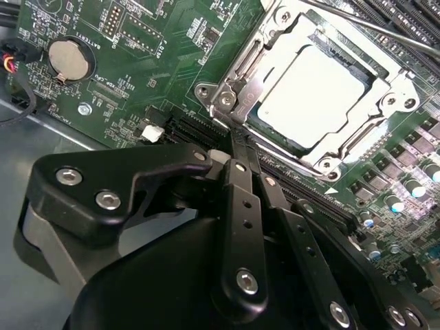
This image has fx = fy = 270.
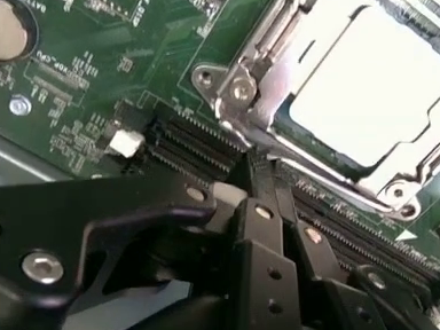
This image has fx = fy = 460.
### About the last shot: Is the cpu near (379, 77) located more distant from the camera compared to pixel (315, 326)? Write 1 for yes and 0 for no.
1

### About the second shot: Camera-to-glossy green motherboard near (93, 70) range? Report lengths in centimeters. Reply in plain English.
16.3 centimeters.

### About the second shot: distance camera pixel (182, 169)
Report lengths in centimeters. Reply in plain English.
Around 17.4 centimeters.

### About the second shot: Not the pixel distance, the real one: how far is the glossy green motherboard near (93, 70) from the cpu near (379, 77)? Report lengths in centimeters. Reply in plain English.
Roughly 9.7 centimeters.

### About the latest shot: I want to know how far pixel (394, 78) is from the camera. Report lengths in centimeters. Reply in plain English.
Somewhere near 14.7 centimeters.

